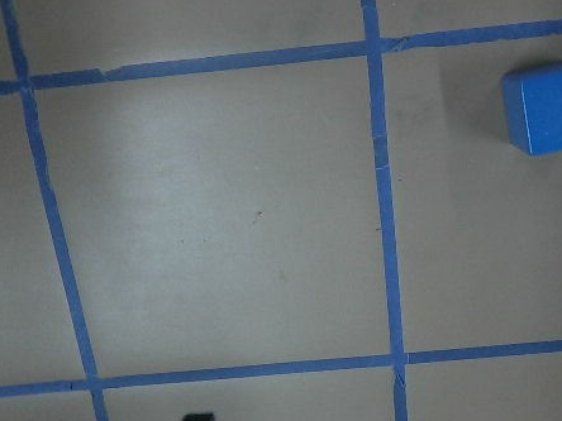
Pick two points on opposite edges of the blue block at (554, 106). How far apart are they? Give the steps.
True span ~ 5.3 cm
Edges: (549, 66), (561, 150)
Span in the image = sqrt((561 - 549)**2 + (150 - 66)**2) = 85 px
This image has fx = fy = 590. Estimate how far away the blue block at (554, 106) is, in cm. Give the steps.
Distance from the camera = focal length * true span / span in the image = 590 * 5.3 / 85 = 36.8 cm
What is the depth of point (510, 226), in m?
0.438
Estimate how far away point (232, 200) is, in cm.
43.5
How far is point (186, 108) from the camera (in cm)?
41.8
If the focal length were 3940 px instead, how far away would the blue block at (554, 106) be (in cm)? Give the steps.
Distance from the camera = focal length * true span / span in the image = 3940 * 5.3 / 85 = 245.7 cm
